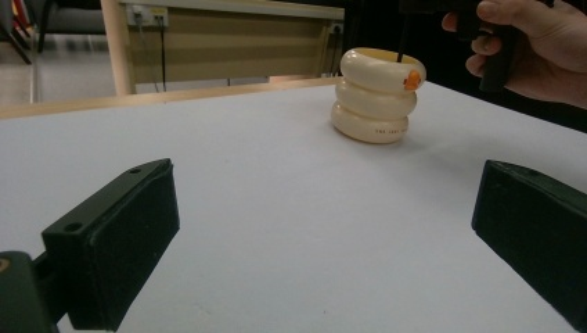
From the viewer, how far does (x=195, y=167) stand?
0.933 feet

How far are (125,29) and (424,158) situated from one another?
1458mm

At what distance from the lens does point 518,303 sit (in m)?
0.198

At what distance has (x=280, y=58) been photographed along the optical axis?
1.800 metres

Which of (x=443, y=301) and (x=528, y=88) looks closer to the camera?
(x=443, y=301)

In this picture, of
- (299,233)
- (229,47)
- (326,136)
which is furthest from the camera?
(229,47)

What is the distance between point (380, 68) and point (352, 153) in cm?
9.8

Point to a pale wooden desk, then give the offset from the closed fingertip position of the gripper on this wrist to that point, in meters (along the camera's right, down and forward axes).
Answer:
(229, 42), offset (-0.353, -0.663, 1.483)

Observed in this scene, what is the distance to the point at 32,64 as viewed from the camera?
96.71 inches

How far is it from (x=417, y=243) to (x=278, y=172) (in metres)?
0.138

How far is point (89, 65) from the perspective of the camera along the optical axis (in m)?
2.601

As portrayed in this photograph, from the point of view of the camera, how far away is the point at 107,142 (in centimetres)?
30.0

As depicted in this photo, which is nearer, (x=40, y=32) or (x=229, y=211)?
(x=229, y=211)

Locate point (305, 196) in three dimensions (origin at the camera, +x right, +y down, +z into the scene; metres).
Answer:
(0.010, 0.026, 0.269)

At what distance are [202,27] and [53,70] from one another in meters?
1.756

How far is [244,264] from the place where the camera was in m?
0.196

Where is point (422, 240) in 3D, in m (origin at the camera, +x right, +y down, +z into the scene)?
(0.103, 0.059, 0.238)

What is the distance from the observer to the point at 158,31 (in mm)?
1395
